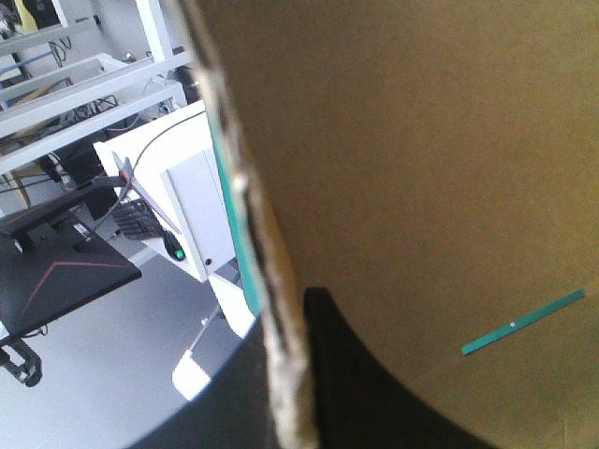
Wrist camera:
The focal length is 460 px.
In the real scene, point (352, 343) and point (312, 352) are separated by 0.3 in, point to point.
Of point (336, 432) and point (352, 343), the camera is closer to point (336, 432).
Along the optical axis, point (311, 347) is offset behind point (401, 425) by 1.1 in.
